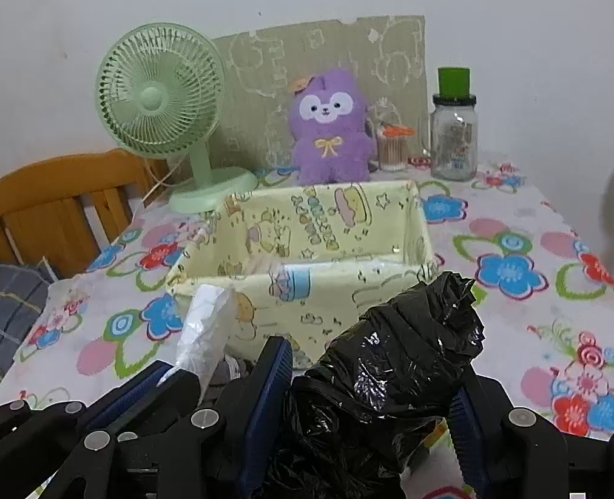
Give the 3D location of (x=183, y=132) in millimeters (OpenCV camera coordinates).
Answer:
(-191, -175, 526)

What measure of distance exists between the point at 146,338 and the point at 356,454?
0.331 metres

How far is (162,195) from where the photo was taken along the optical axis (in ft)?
2.421

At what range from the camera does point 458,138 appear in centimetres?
54.0

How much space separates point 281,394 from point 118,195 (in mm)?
853

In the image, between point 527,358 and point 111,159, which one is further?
point 111,159

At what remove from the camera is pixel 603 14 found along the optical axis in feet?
1.515

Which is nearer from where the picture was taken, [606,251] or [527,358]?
[527,358]

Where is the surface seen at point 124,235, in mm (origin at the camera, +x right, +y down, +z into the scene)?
(-317, -24, 592)

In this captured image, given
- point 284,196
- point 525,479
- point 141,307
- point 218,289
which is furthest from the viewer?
point 141,307

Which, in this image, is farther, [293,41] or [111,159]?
[111,159]

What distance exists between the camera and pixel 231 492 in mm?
63

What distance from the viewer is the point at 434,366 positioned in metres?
0.089

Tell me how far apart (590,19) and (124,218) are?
1135 mm

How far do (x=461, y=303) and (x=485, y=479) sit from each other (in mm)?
50

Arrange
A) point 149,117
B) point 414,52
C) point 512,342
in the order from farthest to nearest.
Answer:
point 414,52 → point 149,117 → point 512,342

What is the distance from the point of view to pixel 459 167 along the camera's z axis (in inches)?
22.10

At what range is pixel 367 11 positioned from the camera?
22.68 inches

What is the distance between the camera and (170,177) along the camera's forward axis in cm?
79.7

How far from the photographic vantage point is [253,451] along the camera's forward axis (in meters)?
0.074

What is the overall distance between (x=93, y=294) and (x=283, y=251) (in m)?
0.283

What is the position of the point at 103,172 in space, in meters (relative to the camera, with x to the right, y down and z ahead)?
(-0.486, -0.178, 0.776)

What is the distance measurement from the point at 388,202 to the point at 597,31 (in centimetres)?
64.9
